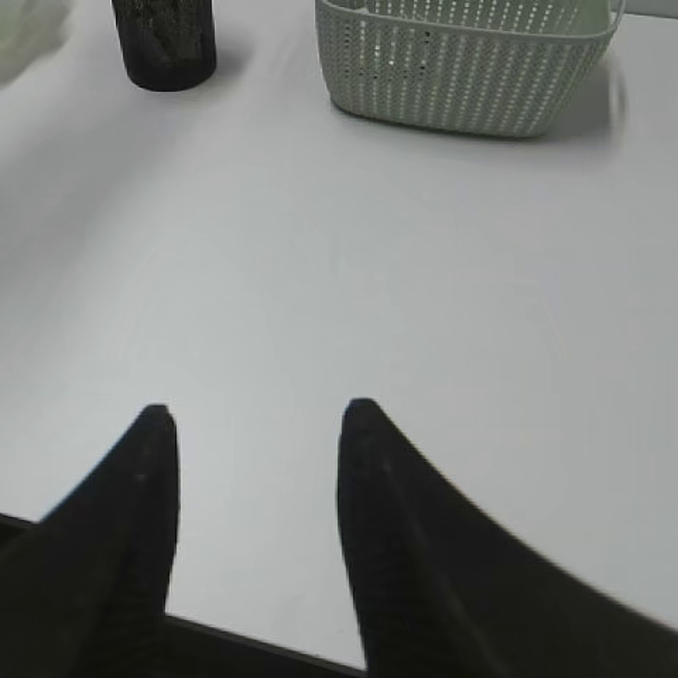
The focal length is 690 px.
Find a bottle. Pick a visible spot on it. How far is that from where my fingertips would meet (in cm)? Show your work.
Where the fingertips would meet: at (261, 458), depth ≈ 12.1 cm
Bottle: at (167, 34), depth ≈ 52.1 cm
Forward = object depth - fingertip depth = 52.1 - 12.1 = 40.0 cm
Right of the fingertips ≈ -7.4 cm
Down from the fingertips ≈ -23.4 cm
Distance = √(forward² + right² + down²) = √(40.0² + (-7.4)² + (-23.4)²) = 46.9 cm
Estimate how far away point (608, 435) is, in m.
0.360
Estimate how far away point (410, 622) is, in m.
0.076
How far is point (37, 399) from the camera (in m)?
0.382
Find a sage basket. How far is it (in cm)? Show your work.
Position in the image: (473, 67)
Edges: (322, 68), (592, 68)
Size in pixels = 592 - 322 = 270 px
Real size ≈ 17.9 cm
Distance from the camera = focal length · real size / size in pixels = 690 · 17.9 / 270 = 45.7 cm
